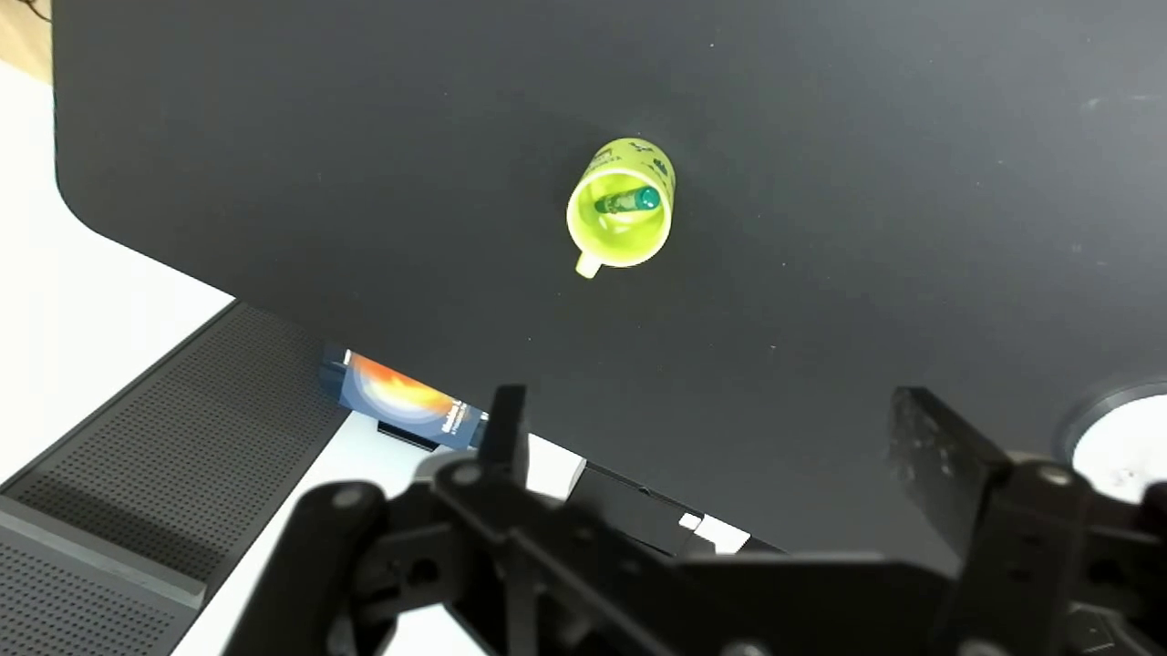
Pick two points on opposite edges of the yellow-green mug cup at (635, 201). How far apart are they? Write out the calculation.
Real size ≈ 9.3 cm
Edges: (566, 216), (674, 194)
Apparent size = √((674 - 566)² + (216 - 194)²) = 110 px
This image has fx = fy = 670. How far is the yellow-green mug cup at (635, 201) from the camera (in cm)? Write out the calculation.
Distance = focal length × real size / apparent size = 670 × 9.3 / 110 = 56.6 cm
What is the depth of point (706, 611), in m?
0.076
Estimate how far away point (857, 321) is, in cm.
67.4
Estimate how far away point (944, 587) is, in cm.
8.5
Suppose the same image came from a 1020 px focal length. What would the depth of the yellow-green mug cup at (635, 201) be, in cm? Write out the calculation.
Distance = focal length × real size / apparent size = 1020 × 9.3 / 110 = 86.2 cm
